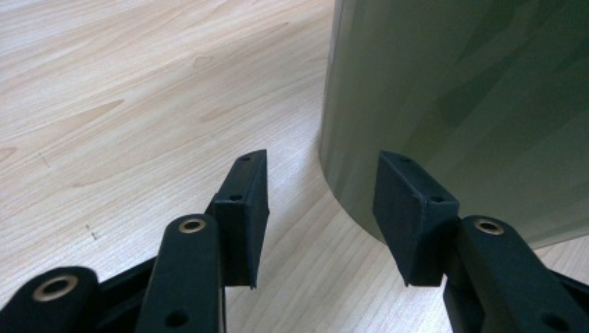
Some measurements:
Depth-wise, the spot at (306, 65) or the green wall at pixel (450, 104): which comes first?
green wall at pixel (450, 104)
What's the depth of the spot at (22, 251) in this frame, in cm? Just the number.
16.1
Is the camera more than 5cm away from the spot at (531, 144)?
Yes
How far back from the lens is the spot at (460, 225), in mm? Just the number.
70
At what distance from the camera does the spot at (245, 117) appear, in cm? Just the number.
23.1
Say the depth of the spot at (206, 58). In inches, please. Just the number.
10.4
